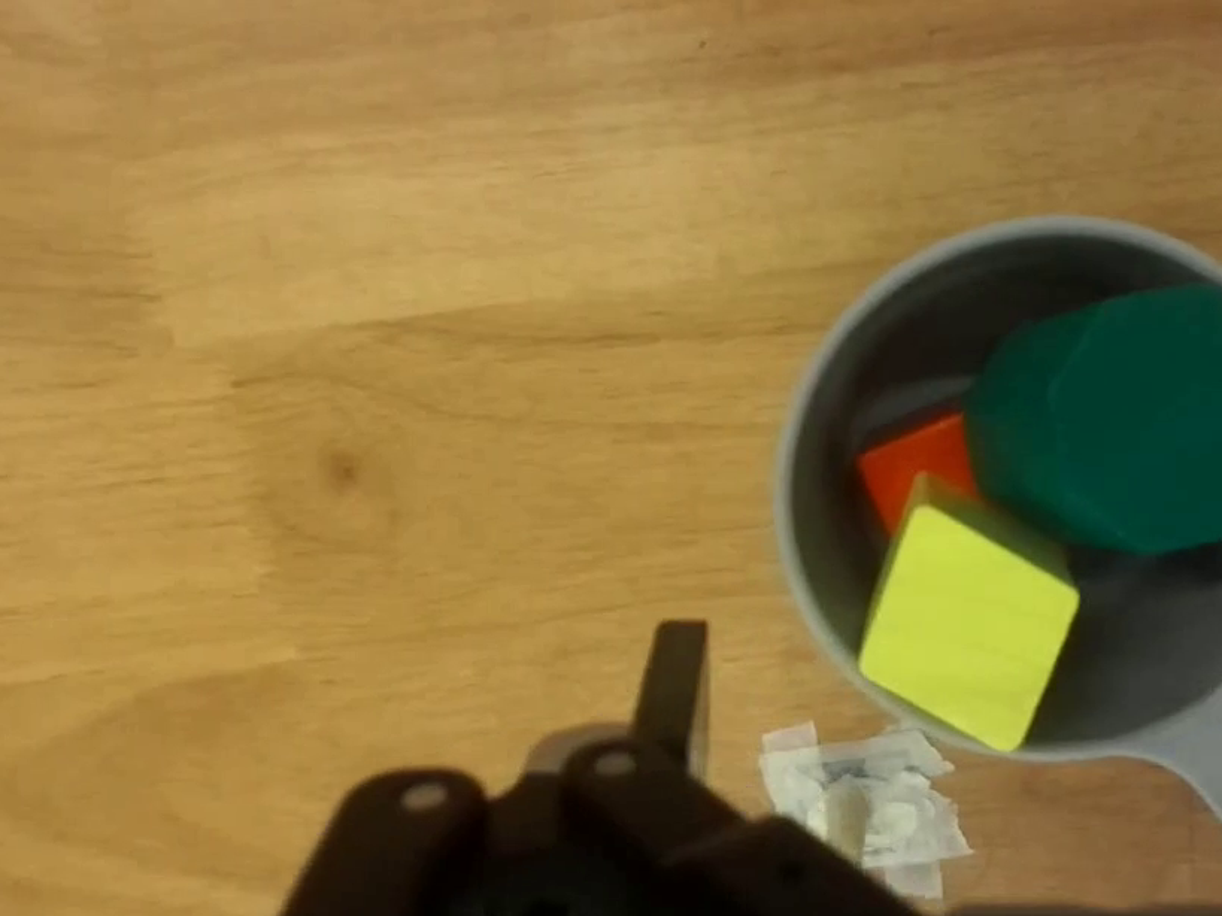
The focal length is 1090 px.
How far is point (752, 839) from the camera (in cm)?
9.7
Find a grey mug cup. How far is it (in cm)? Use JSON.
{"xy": [1145, 698], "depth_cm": 18.2}
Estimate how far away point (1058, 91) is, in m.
0.211
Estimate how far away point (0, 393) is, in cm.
25.7
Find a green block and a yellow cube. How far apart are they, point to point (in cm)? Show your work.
Green block: pixel (1131, 412), depth ≈ 15.5 cm
Yellow cube: pixel (972, 613), depth ≈ 16.4 cm
Difference in the image plane ≈ 3.6 cm
Depth difference = 16.4 − 15.5 = 0.9 cm
Straight-line distance = √(difference in the image plane² + depth difference²) = √(3.6² + 0.9²) = 3.7 cm
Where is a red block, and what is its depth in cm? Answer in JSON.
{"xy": [931, 449], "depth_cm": 20.9}
